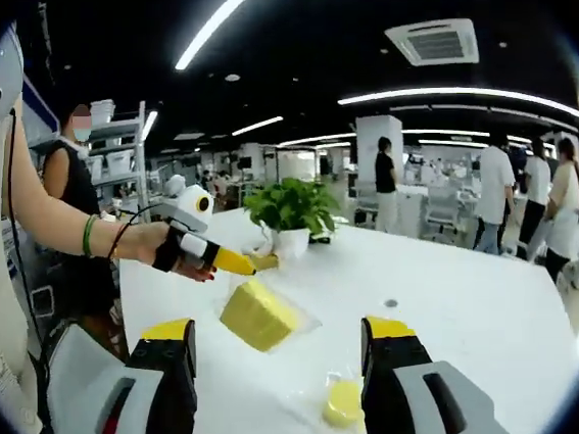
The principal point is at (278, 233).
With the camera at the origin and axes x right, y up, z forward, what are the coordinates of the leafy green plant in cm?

(5.4, 8.0, 76.2)

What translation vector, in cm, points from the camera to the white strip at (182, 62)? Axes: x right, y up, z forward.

(-116.2, 198.9, 184.5)

